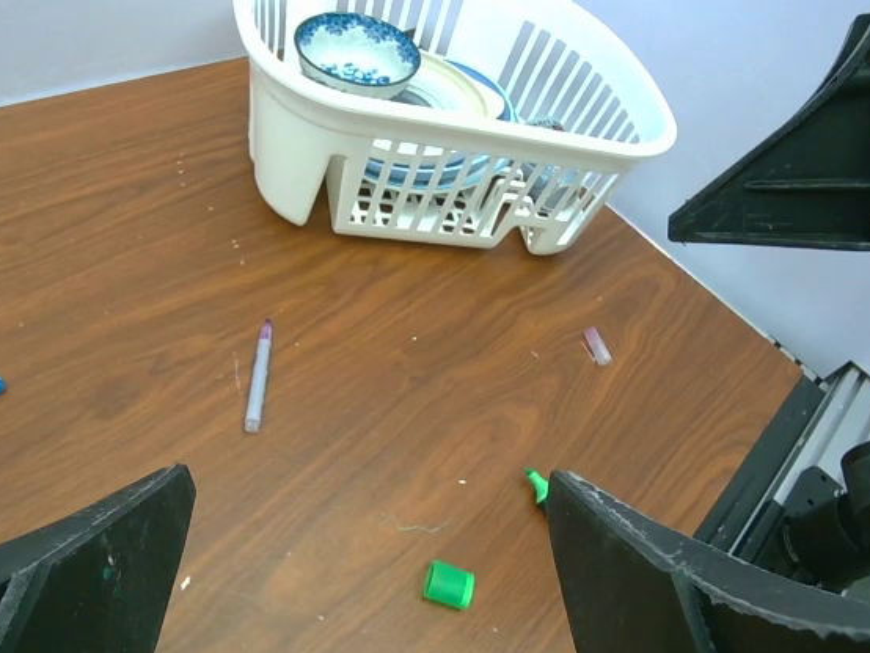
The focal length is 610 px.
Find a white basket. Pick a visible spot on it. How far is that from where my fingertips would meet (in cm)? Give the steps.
Where the fingertips would meet: at (367, 483), depth ≈ 14.8 cm
White basket: at (564, 69), depth ≈ 69.2 cm
Forward = object depth - fingertip depth = 69.2 - 14.8 = 54.4 cm
Right of the fingertips ≈ 19.5 cm
Down from the fingertips ≈ -38.0 cm
Total distance = √(forward² + right² + down²) = √(54.4² + 19.5² + (-38.0)²) = 69.2 cm
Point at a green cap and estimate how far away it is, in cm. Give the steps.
Pixel: (448, 584)
Edges: (428, 578), (472, 593)
Apparent size = √((472 - 428)² + (593 - 578)²) = 46 px
Real size ≈ 3.2 cm
Distance from the camera = focal length · real size / apparent size = 610 · 3.2 / 46 = 42.4 cm
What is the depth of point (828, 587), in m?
0.499
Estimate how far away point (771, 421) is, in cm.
62.5
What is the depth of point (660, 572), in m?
0.086
